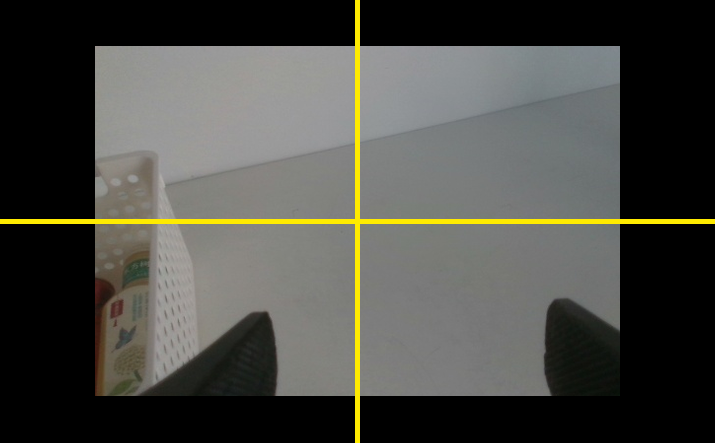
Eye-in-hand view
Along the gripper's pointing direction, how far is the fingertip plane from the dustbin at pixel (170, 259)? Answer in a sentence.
The forward distance from the fingertips along the approach axis to the dustbin at pixel (170, 259) is 0.248 meters.
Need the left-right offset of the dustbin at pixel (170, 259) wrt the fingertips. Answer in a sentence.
To line the gripper up with the dustbin at pixel (170, 259), it needs to move 0.201 meters to the left.
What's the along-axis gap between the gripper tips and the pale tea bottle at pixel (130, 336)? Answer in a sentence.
For the fingertips to be even with the pale tea bottle at pixel (130, 336), the arm must advance 0.210 meters.
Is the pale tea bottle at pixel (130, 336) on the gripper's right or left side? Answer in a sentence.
To center on the pale tea bottle at pixel (130, 336), the arm must translate left.
